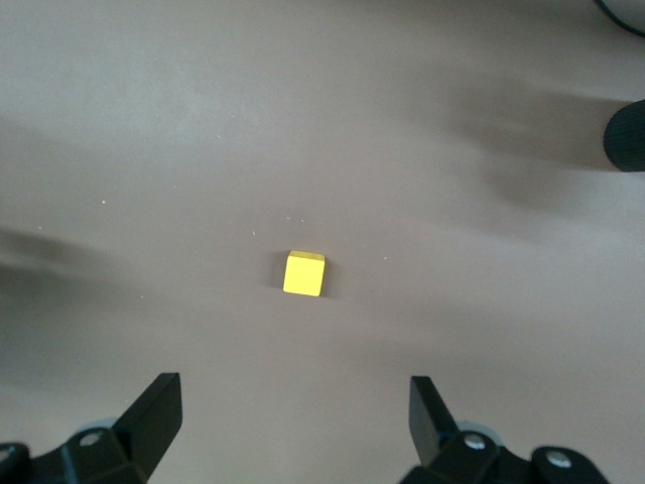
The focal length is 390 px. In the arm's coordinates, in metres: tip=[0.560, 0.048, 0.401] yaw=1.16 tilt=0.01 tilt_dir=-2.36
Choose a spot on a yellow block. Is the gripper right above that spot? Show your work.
Yellow block: at (305, 266)
Where the gripper would land: (317, 257)
Error right in the picture ≈ -0.015 m
Error up in the picture ≈ -0.010 m
Picture right, in the arm's axes = (cos(yaw), sin(yaw)) = (cos(1.16), sin(1.16)) = (0.399, 0.917)
Picture up, in the arm's axes = (-sin(yaw), cos(yaw)) = (-0.917, 0.399)
Move = error right * picture right + error up * picture up = -0.015 * (0.399, 0.917) + (-0.010) * (-0.917, 0.399) = (0.003, -0.018) m
Goal = tip + move = (0.560, 0.048) + (0.003, -0.018) = (0.563, 0.030) m
Length of the move = sqrt(0.003^2 + (-0.018)^2) = 0.018 m
Lined up (within 0.02 m)? 0.018 < 0.02, so yes
